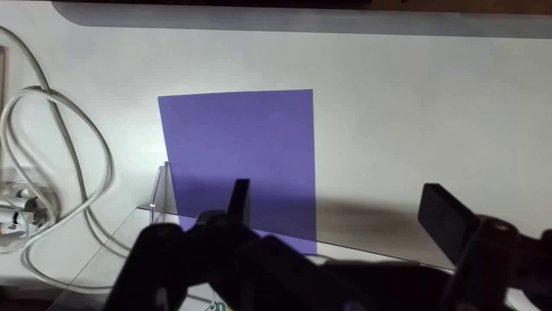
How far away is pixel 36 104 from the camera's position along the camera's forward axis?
1.742 feet

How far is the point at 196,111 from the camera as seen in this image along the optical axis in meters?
0.532

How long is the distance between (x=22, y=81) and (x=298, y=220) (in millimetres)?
522

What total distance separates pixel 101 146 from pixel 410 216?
571mm

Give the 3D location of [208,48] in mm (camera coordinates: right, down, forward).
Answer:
(-109, -171, 498)

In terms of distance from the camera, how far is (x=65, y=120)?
21.28 inches

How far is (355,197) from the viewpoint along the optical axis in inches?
22.65

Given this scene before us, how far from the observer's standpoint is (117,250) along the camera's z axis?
62.1 cm

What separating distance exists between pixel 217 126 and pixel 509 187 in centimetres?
52.7

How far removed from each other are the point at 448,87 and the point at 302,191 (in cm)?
29.5

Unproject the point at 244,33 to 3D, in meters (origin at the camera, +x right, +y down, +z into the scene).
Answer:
(-0.051, -0.191, 0.490)

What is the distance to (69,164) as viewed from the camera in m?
0.565

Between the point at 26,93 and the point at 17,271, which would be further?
the point at 17,271

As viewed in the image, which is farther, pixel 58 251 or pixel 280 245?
pixel 58 251

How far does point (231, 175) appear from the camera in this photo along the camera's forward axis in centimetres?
56.8

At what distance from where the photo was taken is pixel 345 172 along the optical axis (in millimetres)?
560

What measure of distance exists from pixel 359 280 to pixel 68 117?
0.597 m

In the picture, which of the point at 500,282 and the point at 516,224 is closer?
the point at 500,282

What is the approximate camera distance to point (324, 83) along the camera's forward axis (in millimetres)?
512

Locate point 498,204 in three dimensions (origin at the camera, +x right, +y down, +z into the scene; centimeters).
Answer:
(40.1, 8.6, 57.4)

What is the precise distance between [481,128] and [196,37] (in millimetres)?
489

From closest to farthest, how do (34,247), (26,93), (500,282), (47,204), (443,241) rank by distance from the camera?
(500,282) < (443,241) < (26,93) < (47,204) < (34,247)

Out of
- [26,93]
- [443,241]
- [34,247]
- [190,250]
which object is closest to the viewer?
[190,250]
